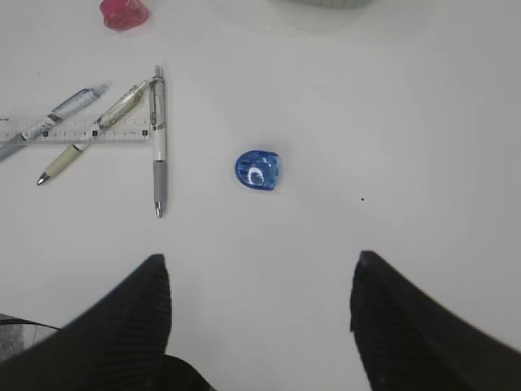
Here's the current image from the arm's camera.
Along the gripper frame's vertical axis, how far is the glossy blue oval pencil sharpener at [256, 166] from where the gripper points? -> down: 6.9 centimetres
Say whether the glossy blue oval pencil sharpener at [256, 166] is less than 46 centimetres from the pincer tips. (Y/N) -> Y
